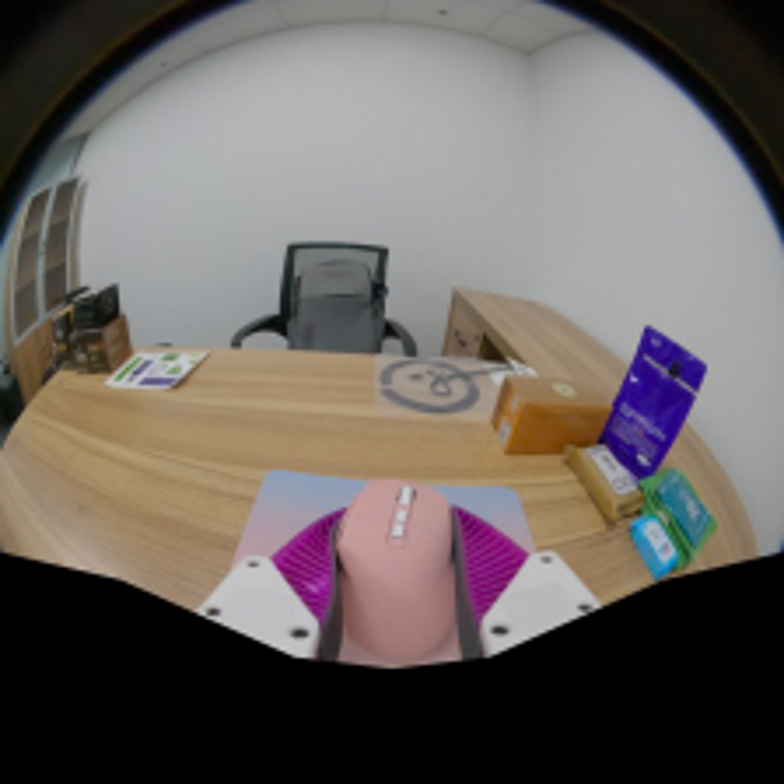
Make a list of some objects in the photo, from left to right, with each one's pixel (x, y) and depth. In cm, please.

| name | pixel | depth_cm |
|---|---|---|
| white printed booklet | [141, 369] | 43.4 |
| black office chair | [330, 292] | 104.6 |
| wooden cabinet | [470, 334] | 103.1 |
| brown package | [530, 414] | 32.7 |
| brown package | [614, 491] | 25.6 |

